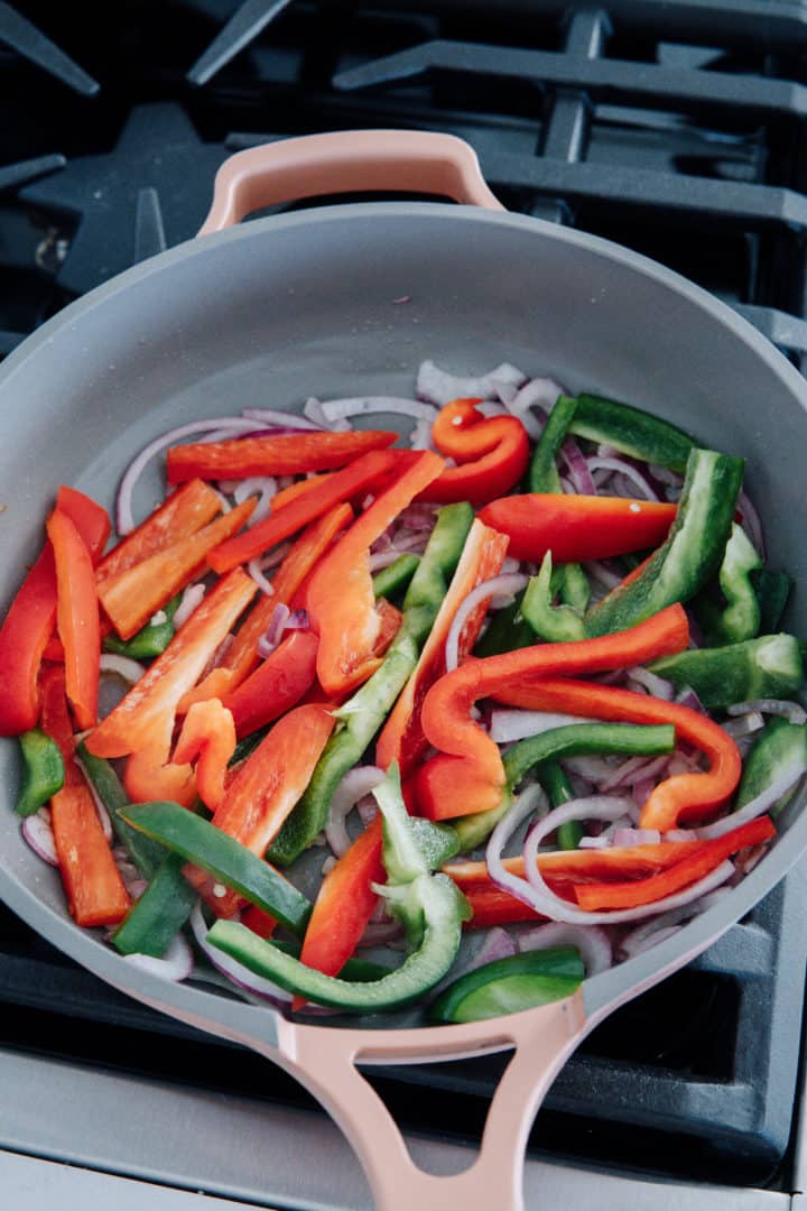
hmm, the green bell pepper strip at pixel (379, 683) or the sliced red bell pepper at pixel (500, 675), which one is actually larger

the green bell pepper strip

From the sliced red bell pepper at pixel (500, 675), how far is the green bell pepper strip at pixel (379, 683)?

1.5 in

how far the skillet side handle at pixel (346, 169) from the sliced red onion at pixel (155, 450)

4.6 in

